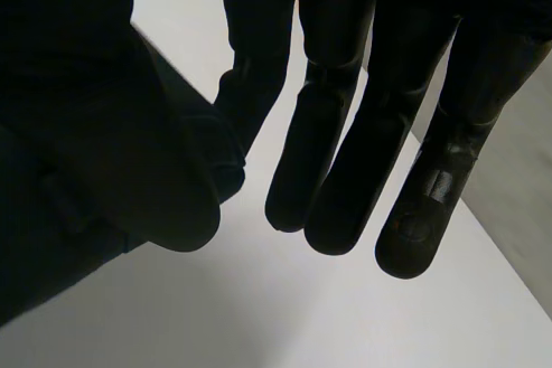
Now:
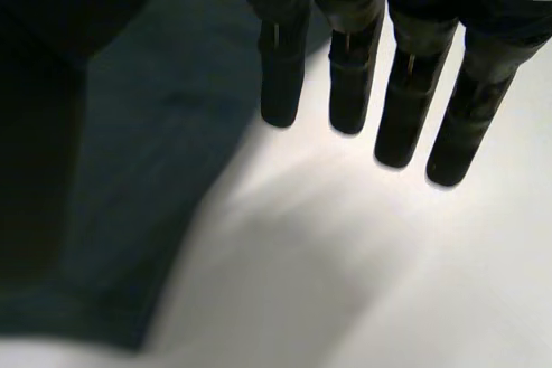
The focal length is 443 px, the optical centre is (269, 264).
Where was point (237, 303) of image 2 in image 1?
out of view
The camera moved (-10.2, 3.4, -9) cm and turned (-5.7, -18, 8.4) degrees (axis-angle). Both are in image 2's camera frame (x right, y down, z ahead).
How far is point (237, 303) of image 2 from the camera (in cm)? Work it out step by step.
In image 1: out of view, so can't triangulate
Depth ≈ 25.5 cm
